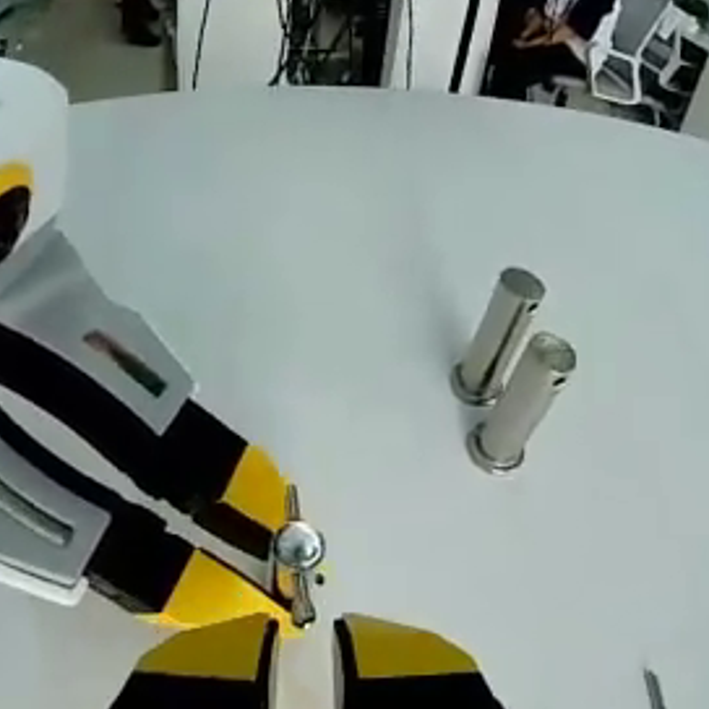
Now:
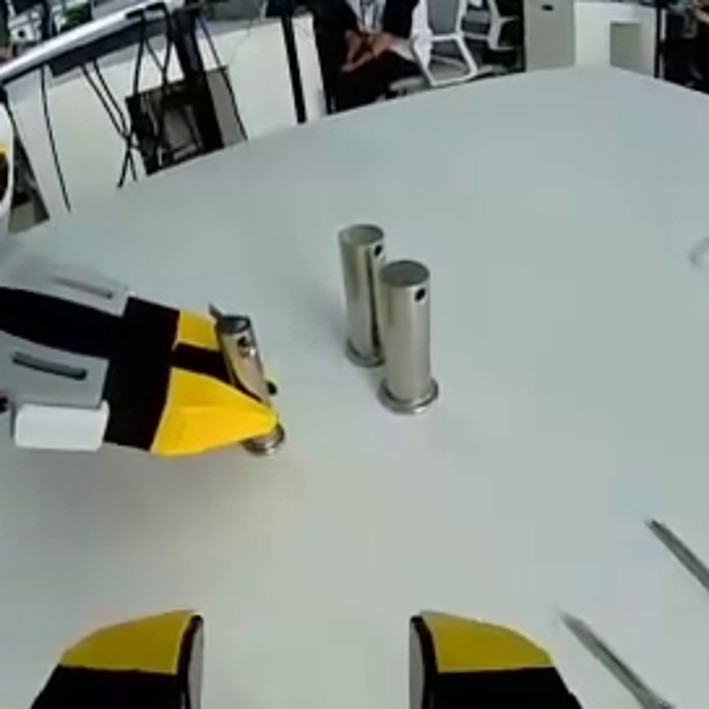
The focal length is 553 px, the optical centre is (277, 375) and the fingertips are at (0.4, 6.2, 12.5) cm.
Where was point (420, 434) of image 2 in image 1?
[494, 498]
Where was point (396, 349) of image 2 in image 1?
[508, 410]
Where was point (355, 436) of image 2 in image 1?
[432, 475]
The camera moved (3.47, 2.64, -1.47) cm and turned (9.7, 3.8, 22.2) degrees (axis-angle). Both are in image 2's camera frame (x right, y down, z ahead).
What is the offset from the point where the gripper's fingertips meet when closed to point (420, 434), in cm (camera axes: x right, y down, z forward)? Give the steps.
In image 1: (494, 498)
Lens distortion: too large to triangulate
Estimated depth: about 22.5 cm
Right of the camera: about 6.0 cm
Down from the camera: about 2.4 cm
From the fingertips = (right, down, depth) - fingertips = (6.0, 2.4, 22.5) - (0.4, 6.2, 12.5) = (5.6, -3.8, 10.0) cm
Would the fingertips close on that exact spot? no
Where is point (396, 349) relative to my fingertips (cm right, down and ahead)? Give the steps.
In image 1: (508, 410)
Lens distortion: too large to triangulate
Estimated depth: about 21.7 cm
Right of the camera = (x - centre x) * depth / focal length = (396 - 277) * 21.7 / 553 = 4.7 cm
Down from the camera = (y - centre y) * depth / focal length = (349 - 375) * 21.7 / 553 = -1.0 cm
From the fingertips = (right, down, depth) - fingertips = (4.7, -1.0, 21.7) - (0.4, 6.2, 12.5) = (4.3, -7.2, 9.2) cm
Would the fingertips close on that exact spot? no
